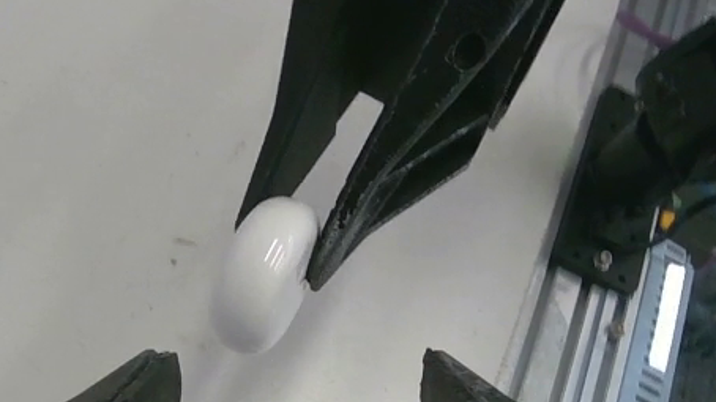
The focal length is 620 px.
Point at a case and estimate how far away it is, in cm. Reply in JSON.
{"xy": [267, 276], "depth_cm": 17.2}
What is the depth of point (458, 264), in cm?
45.0
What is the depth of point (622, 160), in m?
0.46
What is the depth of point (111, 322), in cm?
38.5
